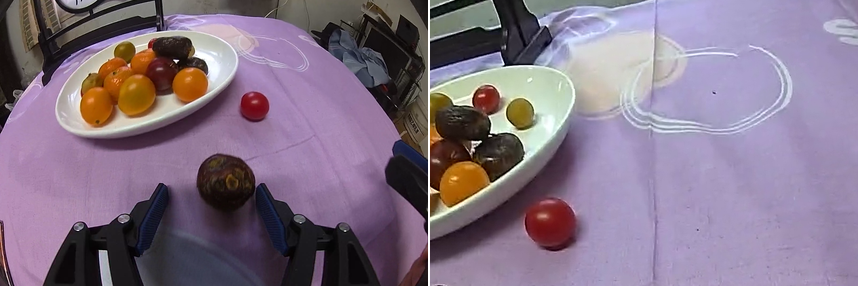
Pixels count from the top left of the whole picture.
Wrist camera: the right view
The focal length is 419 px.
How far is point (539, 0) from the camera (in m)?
1.041
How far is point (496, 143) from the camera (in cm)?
30.5
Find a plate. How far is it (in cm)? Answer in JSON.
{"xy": [548, 94], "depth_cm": 37.1}
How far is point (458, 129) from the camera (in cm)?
28.6
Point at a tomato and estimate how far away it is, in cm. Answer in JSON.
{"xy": [549, 222], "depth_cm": 24.3}
